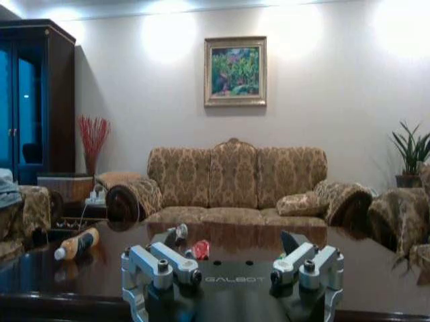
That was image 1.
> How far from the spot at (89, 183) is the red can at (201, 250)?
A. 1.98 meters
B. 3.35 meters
A
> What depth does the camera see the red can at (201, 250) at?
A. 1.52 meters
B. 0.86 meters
B
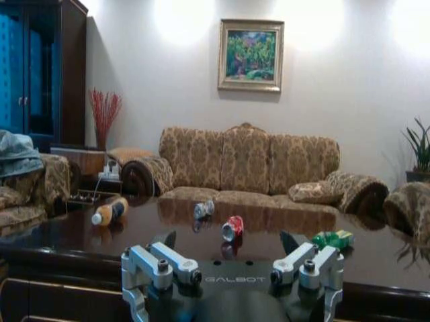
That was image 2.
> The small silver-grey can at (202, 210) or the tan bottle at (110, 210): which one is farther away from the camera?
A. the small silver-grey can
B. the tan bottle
A
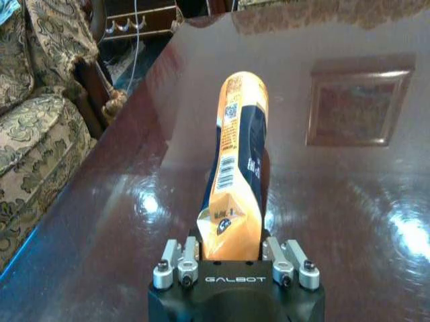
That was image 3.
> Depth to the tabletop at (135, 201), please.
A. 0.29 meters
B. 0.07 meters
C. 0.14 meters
A
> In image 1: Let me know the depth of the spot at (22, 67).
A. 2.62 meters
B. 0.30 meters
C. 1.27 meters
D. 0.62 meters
A
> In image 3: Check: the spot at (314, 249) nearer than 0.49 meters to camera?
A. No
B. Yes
B
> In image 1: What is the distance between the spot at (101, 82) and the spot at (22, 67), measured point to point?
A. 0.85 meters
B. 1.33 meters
A
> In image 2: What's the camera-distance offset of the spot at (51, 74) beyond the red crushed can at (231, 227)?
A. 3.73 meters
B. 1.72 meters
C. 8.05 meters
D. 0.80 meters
B
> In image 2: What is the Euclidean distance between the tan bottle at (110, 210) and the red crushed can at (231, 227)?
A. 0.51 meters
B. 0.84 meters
A
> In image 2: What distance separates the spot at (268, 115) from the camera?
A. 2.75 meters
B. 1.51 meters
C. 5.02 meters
A
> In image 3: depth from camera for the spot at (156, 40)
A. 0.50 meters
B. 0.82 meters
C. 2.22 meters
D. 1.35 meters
D
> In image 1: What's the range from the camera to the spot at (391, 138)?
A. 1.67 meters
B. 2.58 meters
B
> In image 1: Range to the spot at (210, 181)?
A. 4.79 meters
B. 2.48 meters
B
